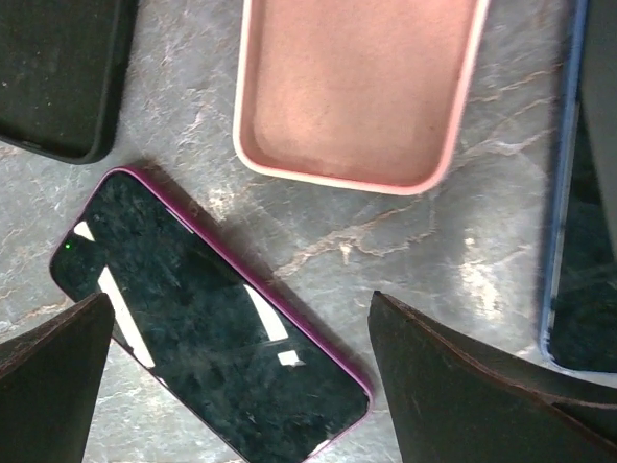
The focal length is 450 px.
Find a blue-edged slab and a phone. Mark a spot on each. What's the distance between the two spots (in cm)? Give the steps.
Blue-edged slab: at (609, 209), depth ≈ 14.1 cm
Phone: at (207, 361), depth ≈ 19.7 cm
Offset in the image plane ≈ 14.5 cm
Depth offset = 19.7 − 14.1 = 5.6 cm
Straight-line distance = √(offset in the image plane² + depth offset²) = √(14.5² + 5.6²) = 15.5 cm
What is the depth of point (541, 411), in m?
0.064
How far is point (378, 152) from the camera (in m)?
0.159
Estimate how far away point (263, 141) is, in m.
0.167
